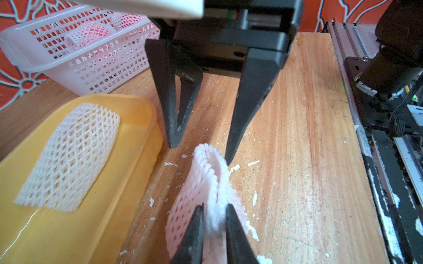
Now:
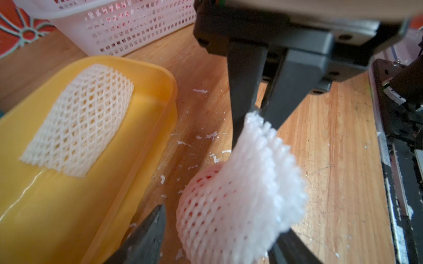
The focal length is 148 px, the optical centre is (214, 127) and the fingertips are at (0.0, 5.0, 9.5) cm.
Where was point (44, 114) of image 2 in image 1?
[36, 156]
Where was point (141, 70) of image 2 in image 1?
[124, 103]
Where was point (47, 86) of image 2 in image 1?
[39, 129]
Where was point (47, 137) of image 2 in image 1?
[39, 177]
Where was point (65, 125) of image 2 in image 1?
[55, 164]
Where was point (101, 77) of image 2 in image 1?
[87, 114]
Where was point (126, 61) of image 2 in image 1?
[110, 97]
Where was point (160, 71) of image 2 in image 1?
[141, 101]
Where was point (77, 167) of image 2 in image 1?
[67, 202]
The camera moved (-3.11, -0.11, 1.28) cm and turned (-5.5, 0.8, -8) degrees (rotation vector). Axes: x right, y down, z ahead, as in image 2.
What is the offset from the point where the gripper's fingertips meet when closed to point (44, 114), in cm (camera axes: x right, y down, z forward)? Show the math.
In image 1: (36, 156)
Lens distortion: small
Corrected for the turn = (36, 156) rotated by (5.5, -0.8, 8) degrees = (31, 117)
Shift in x = 31 - 44 = -13 px
Pixels from centre = 31 - 214 = -183 px
Depth = (focal length · move right - pixels from centre · move ahead) / shift = (148 · (-3.11) - (-183) · 1.28) / (-13) = (-460.28 - (-234.24)) / (-13) = -226.04 / (-13) = 17.4 cm
Right of the camera = (x - centre x) · depth / focal length = (44 - 214) · 17.4 / 148 = -20.0 cm
Down from the camera = (y - centre y) · depth / focal length = (114 - 127) · 17.4 / 148 = -1.5 cm
From the fingertips = (right, down, depth) - fingertips = (-20.0, -1.5, 17.4) - (0.0, 5.0, 9.5) = (-20.0, -6.5, 7.9) cm
Is that point where the fingertips would close? no
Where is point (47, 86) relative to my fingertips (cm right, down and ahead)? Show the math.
In image 1: (39, 129)
Lens distortion: small
Corrected for the turn = (39, 129) rotated by (5.5, -0.8, 8) degrees = (34, 89)
Shift in x = 34 - 47 = -13 px
Pixels from centre = 34 - 214 = -180 px
Depth = (focal length · move right - pixels from centre · move ahead) / shift = (148 · (-3.11) - (-180) · 1.28) / (-13) = (-460.28 - (-230.4)) / (-13) = -229.88 / (-13) = 17.7 cm
Right of the camera ≈ -19.9 cm
Down from the camera ≈ -4.6 cm
From the fingertips = (right, down, depth) - fingertips = (-19.9, -4.6, 17.7) - (0.0, 5.0, 9.5) = (-19.9, -9.6, 8.2) cm
Is that point where the fingertips would close? no
